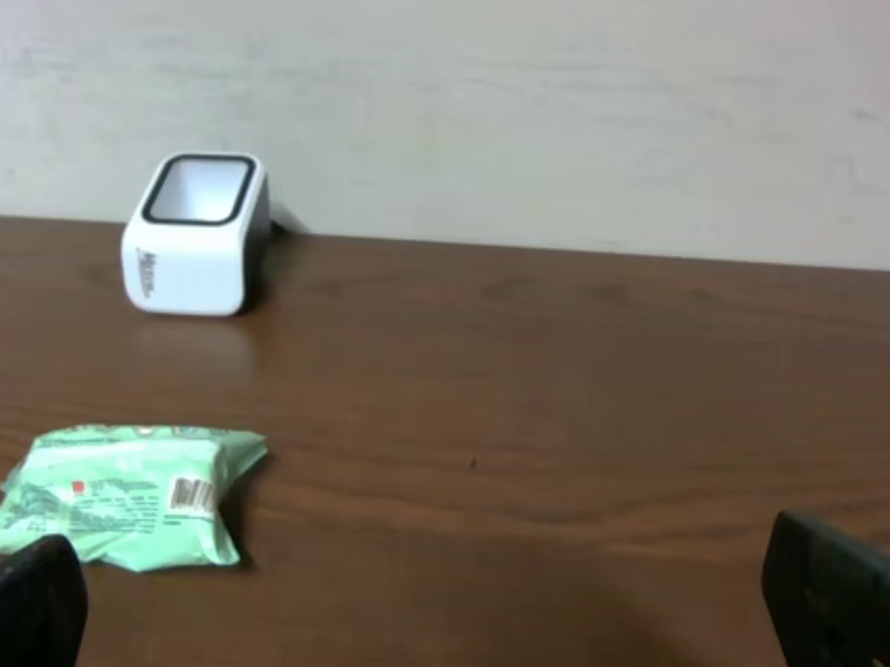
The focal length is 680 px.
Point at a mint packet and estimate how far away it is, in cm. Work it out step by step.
Pixel: (115, 486)
Edge pixels: (104, 562), (112, 426)
Size in the image = √((112 − 104)² + (562 − 426)²) = 136 px
Physical size ≈ 6.5 cm
Distance from the camera = focal length × physical size ÷ size in the image = 680 × 6.5 ÷ 136 = 32.5 cm
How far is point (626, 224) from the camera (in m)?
0.604
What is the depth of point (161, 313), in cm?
50.3
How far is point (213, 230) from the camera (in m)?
0.474
